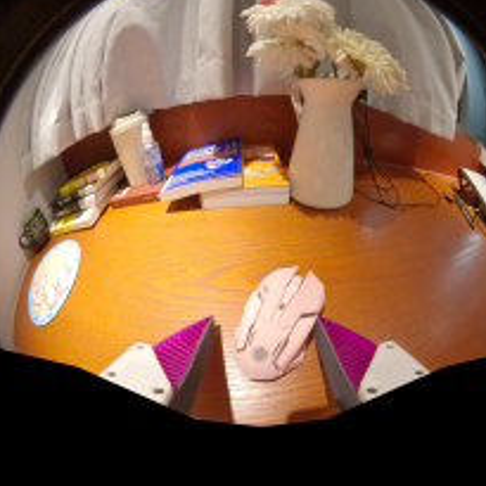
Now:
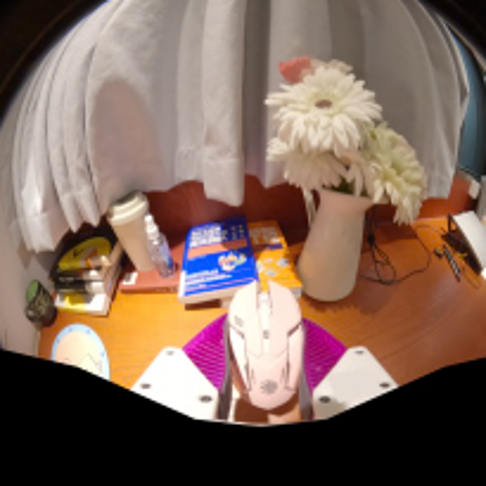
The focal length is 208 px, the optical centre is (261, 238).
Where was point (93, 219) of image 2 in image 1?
[96, 127]
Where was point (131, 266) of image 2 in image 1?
[126, 183]
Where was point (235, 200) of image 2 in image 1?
[220, 93]
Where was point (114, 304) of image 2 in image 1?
[102, 218]
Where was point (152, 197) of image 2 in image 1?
[154, 120]
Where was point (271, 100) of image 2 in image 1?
[245, 12]
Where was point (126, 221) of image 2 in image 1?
[125, 129]
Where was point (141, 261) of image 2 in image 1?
[134, 175]
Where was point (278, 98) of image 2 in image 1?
[251, 10]
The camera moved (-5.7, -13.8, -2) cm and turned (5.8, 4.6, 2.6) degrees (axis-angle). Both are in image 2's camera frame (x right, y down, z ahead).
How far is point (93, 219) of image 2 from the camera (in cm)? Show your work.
In image 1: (96, 127)
Lens distortion: too large to triangulate
Depth by eye ≈ 25.4 cm
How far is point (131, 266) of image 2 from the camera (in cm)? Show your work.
In image 1: (126, 183)
Lens distortion: too large to triangulate
Depth by eye ≈ 40.7 cm
